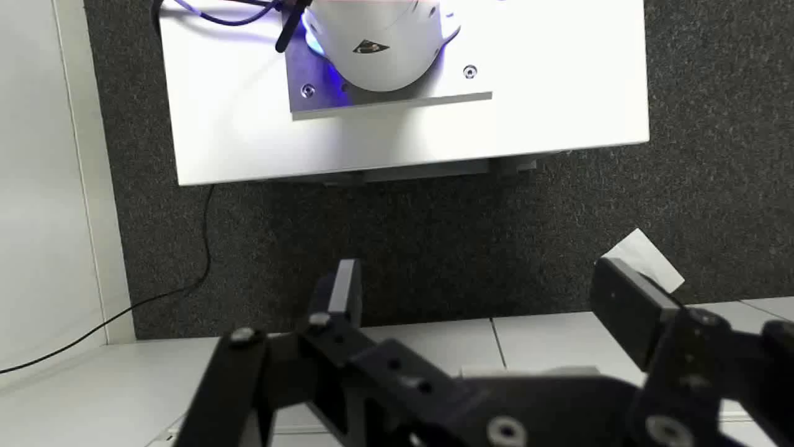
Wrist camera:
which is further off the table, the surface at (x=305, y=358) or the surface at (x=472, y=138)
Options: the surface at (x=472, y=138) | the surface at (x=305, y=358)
the surface at (x=305, y=358)
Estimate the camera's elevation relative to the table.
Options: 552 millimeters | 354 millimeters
552 millimeters
